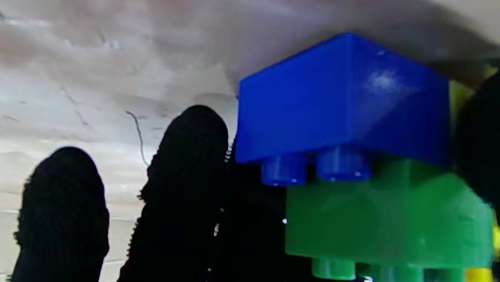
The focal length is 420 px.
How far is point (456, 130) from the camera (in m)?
0.079
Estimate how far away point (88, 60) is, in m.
0.091
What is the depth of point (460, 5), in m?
0.068
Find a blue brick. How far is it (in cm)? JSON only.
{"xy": [343, 106], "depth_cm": 6.9}
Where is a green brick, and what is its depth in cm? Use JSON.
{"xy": [401, 223], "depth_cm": 7.4}
